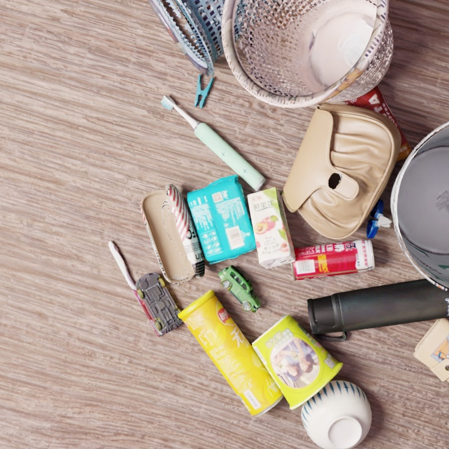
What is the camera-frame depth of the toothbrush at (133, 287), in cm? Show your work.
Edges: (109, 241), (160, 336)
Actual span across the view ≈ 18.6 cm
Span in pixels = √((160 - 109)² + (336 - 241)²) = 108 px
Focal length ≈ 570 px
Distance from the camera = focal length × actual span / span in pixels = 570 × 18.6 / 108 = 98.2 cm
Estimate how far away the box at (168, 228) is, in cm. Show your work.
Edges: (156, 190), (188, 281)
Actual span across the view ≈ 15.9 cm
Span in pixels = √((188 - 156)² + (281 - 190)²) = 96 px
Distance from the camera = focal length × actual span / span in pixels = 570 × 15.9 / 96 = 94.4 cm
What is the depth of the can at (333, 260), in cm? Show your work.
Edges: (292, 264), (373, 254)
Actual span across the view ≈ 13.3 cm
Span in pixels = √((373 - 292)² + (264 - 254)²) = 82 px
Distance from the camera = focal length × actual span / span in pixels = 570 × 13.3 / 82 = 92.5 cm
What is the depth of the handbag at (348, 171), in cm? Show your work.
Edges: (366, 109), (316, 231)
Actual span across the view ≈ 20.4 cm
Span in pixels = √((366 - 316)² + (231 - 109)²) = 132 px
Distance from the camera = focal length × actual span / span in pixels = 570 × 20.4 / 132 = 88.1 cm
